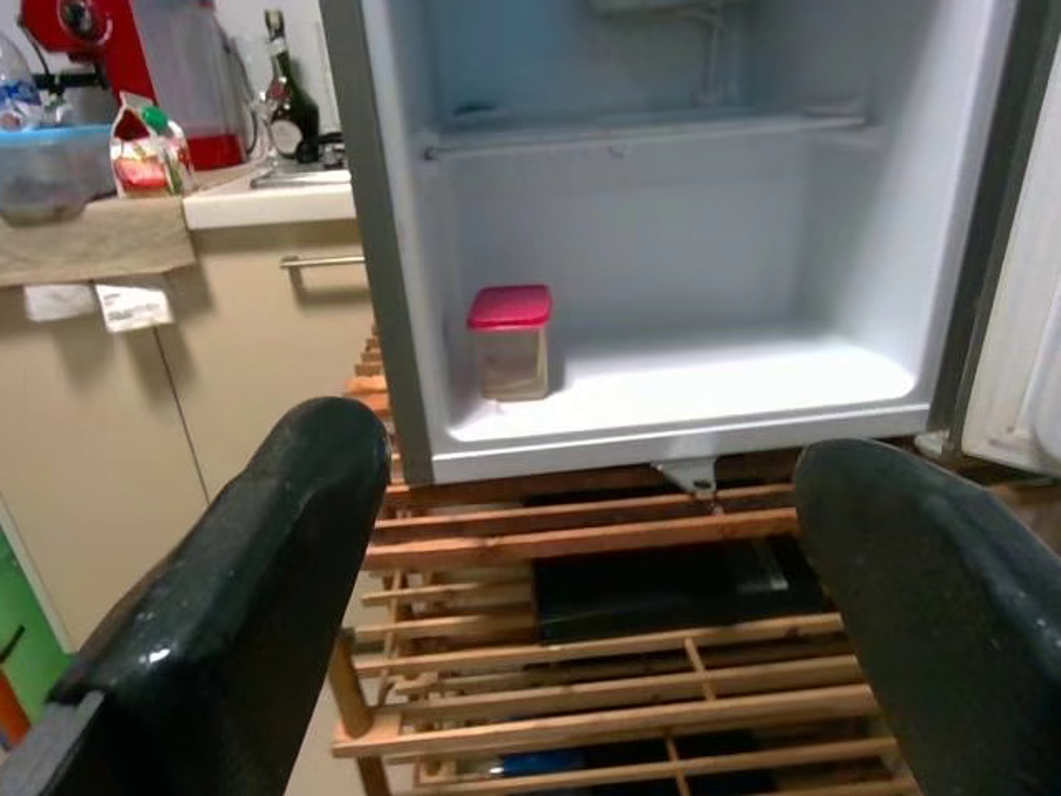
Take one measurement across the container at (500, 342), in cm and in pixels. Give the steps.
True span ~ 5.4 cm
Edge pixels: (474, 342), (547, 342)
Span in the image = 547 - 474 = 73 px
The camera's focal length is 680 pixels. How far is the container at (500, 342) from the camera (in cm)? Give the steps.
Distance = focal length * true span / span in the image = 680 * 5.4 / 73 = 50.3 cm
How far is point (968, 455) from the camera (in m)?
0.45
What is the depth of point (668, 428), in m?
0.48
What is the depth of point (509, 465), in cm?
47.8
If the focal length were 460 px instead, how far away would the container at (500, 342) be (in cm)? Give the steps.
Distance = focal length * true span / span in the image = 460 * 5.4 / 73 = 34.0 cm
